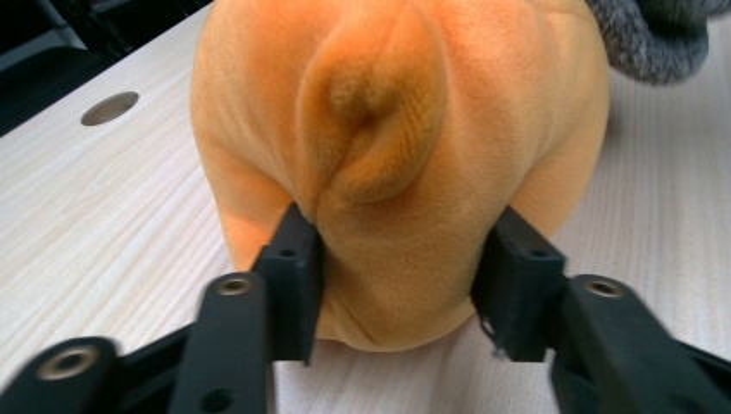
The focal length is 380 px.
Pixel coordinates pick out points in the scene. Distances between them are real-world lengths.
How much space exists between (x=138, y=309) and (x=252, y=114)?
0.437ft

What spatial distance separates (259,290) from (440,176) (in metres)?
0.039

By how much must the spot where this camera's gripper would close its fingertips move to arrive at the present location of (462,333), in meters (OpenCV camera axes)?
(0.024, 0.036, 0.015)

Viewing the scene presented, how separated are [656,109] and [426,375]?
0.566 feet

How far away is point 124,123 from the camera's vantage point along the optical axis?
0.290m

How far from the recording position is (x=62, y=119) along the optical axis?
0.320 m

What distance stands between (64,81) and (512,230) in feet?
4.165

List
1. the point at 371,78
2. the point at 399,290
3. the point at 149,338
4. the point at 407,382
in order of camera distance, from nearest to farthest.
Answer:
the point at 371,78
the point at 399,290
the point at 407,382
the point at 149,338

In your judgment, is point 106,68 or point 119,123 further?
point 106,68

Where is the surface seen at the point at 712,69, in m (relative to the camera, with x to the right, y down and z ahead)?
(0.181, -0.072, 0.195)

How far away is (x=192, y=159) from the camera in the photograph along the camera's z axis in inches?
9.26

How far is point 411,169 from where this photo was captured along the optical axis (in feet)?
0.216

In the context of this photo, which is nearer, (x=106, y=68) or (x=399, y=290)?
(x=399, y=290)

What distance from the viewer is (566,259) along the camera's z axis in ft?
0.232

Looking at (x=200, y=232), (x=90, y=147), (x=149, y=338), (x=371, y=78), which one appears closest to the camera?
(x=371, y=78)

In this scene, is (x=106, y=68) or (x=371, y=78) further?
(x=106, y=68)

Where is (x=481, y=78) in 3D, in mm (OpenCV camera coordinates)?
(20, -23, 66)

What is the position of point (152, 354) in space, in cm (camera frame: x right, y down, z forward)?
(-3.6, 2.5, 6.2)

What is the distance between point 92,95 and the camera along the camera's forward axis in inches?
13.51

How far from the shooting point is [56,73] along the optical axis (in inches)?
40.92

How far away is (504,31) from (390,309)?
0.202ft

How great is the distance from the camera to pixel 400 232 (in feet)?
0.243

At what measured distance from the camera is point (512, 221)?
8.3 centimetres

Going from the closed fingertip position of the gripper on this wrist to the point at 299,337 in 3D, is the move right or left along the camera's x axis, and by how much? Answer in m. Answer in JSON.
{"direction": "left", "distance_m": 0.023}

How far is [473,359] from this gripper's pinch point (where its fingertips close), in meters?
0.050

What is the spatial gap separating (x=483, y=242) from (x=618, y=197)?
10.7 cm

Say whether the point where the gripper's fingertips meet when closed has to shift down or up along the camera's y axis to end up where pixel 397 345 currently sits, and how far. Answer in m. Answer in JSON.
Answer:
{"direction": "down", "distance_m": 0.026}
